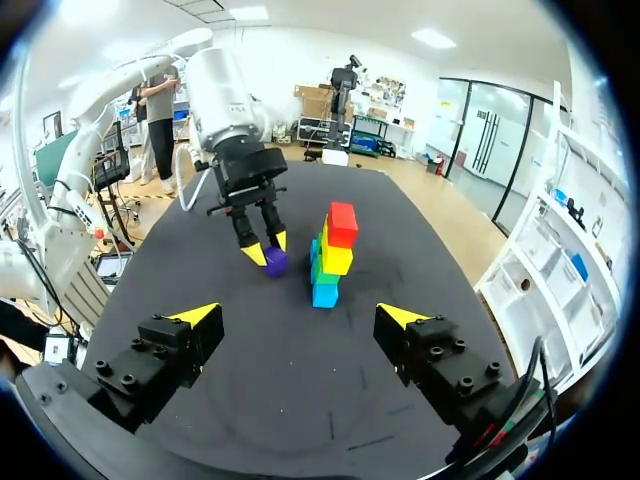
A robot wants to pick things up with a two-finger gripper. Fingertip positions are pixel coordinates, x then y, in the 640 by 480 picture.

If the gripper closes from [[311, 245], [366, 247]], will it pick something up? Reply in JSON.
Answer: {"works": true}

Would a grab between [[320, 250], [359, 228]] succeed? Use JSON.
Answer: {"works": true}

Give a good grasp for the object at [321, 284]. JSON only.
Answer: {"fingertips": [[318, 237], [358, 243]]}

